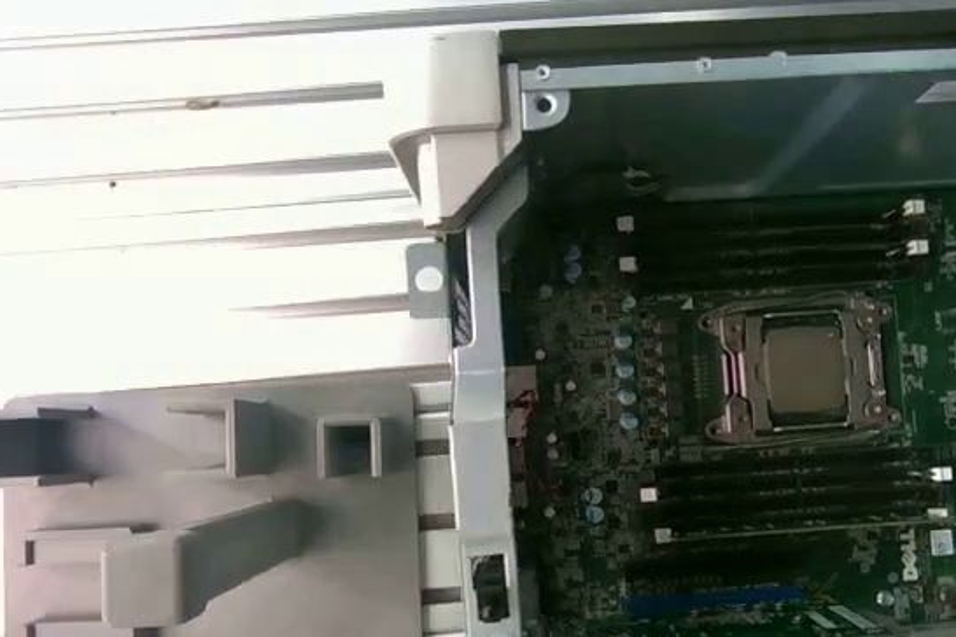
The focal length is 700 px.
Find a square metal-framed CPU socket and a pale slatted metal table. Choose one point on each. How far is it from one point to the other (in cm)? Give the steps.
Square metal-framed CPU socket: pixel (799, 370), depth ≈ 35.6 cm
Pale slatted metal table: pixel (198, 144), depth ≈ 37.6 cm
Difference in the image plane ≈ 34.3 cm
Depth difference = 37.6 − 35.6 = 2.0 cm
Total distance = √(difference in the image plane² + depth difference²) = √(34.3² + 2.0²) = 34.4 cm
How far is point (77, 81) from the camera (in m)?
0.376
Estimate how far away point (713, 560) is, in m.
0.355
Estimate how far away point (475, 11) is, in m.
0.383
